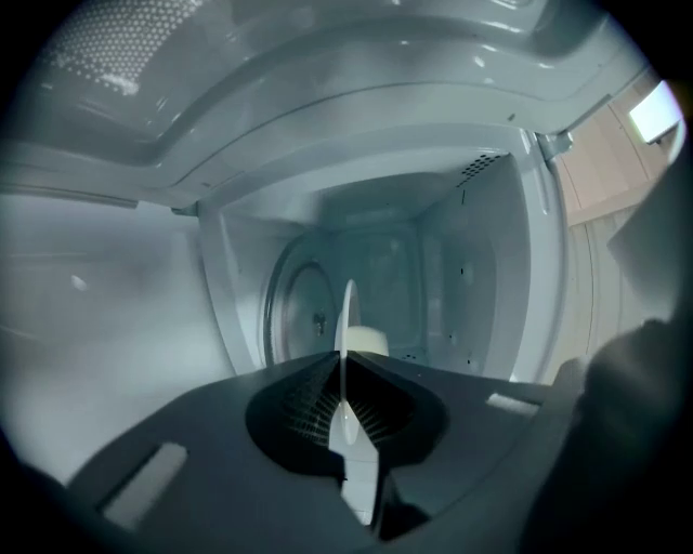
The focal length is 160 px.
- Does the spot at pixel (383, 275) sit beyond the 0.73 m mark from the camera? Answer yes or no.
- No
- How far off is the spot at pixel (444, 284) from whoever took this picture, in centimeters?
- The camera is 22.6 cm from the spot at pixel (444, 284).
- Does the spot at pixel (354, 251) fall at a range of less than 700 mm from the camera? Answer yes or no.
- Yes
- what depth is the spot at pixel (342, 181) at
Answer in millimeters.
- It's about 81 mm away.
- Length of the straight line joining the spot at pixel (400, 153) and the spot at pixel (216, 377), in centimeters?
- Somewhere around 20.1 cm.
